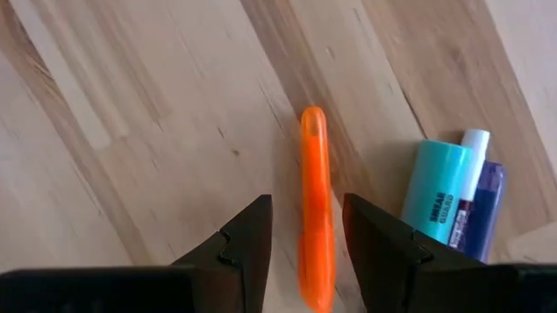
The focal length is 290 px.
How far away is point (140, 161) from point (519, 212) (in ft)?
0.555

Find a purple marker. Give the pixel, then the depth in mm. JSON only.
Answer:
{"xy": [484, 204], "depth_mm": 113}

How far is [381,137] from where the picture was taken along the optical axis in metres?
0.121

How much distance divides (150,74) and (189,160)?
0.134 ft

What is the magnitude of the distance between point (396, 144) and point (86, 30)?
0.468 ft

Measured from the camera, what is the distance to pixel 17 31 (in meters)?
0.125

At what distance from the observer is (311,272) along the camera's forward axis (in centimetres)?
11.9

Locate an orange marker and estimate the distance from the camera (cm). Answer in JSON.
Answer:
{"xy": [315, 209], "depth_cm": 11.8}

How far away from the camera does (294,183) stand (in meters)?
0.125

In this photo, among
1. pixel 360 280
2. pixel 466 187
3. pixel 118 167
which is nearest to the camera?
pixel 360 280

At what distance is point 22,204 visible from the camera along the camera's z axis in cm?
13.4

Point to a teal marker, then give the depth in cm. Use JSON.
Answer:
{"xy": [438, 195], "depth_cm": 10.6}

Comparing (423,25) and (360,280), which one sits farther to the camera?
(423,25)

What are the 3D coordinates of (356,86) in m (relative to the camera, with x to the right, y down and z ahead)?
(0.033, -0.030, 0.119)

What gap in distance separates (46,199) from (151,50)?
0.086 m

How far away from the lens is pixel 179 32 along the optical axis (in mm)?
121

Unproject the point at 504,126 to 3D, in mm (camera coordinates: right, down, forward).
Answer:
(96, -13, 117)

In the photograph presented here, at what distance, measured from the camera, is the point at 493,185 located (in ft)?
0.370

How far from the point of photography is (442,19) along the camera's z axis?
11.4cm

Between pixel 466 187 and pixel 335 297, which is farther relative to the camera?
pixel 335 297
